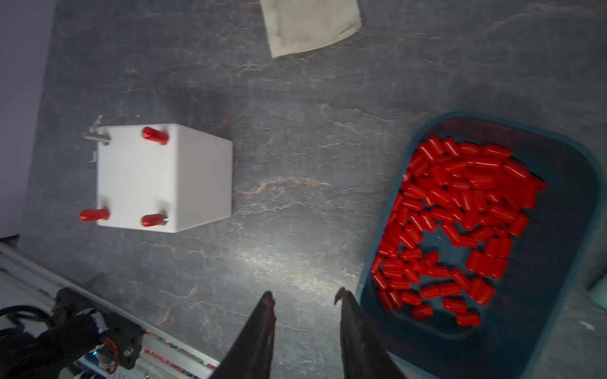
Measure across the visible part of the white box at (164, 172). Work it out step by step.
True size ≈ 10.6 cm
Edge pixels: (164, 231), (165, 124)
Apparent size = √((165 - 164)² + (231 - 124)²) = 107 px
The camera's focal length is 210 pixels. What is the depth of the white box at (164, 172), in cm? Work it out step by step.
Depth = focal length · true size / apparent size = 210 · 10.6 / 107 = 20.8 cm
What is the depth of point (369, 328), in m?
0.074
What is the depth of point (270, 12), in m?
0.292
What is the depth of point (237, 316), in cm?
33.0
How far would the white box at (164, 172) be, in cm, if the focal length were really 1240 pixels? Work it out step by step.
Depth = focal length · true size / apparent size = 1240 · 10.6 / 107 = 122.8 cm
